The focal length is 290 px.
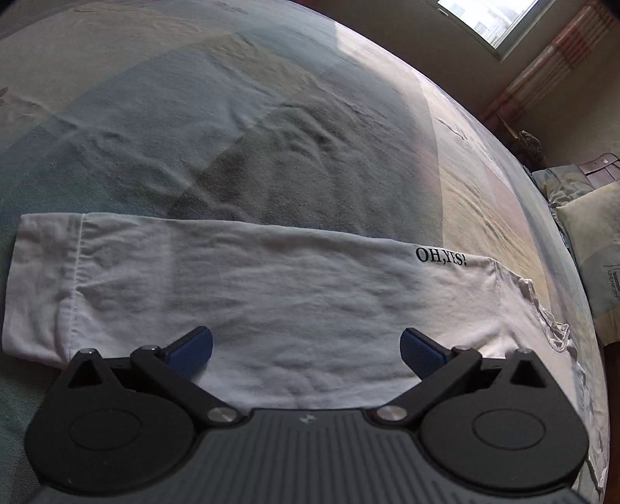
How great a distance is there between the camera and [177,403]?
0.06 m

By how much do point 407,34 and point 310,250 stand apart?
232.7cm

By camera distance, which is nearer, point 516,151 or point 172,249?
point 172,249

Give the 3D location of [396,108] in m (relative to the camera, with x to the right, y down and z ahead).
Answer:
(0.171, -0.291, 0.478)

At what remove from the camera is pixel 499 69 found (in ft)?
4.99

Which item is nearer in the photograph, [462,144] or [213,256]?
[213,256]

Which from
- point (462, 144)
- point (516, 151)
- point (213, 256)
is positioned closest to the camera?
point (213, 256)

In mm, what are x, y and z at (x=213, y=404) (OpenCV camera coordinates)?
(-24, 37, 65)

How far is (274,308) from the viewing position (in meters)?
0.17

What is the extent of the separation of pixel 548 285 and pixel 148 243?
0.68 metres

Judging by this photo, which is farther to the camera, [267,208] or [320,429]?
[267,208]

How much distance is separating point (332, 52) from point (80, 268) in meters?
0.65

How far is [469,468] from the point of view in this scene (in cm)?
3.8

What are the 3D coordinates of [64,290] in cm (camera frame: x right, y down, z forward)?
(-13.3, 1.6, 11.6)

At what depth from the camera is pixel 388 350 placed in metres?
0.19

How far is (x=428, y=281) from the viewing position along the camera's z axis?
0.25 meters

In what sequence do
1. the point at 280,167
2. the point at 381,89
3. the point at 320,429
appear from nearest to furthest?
the point at 320,429 → the point at 280,167 → the point at 381,89

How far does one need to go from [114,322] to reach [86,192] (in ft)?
0.31

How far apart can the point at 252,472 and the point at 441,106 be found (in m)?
0.96

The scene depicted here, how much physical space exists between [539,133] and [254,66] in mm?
2573

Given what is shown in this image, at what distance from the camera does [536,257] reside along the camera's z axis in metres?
0.48

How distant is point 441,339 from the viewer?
0.22 meters

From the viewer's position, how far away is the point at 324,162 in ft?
0.90
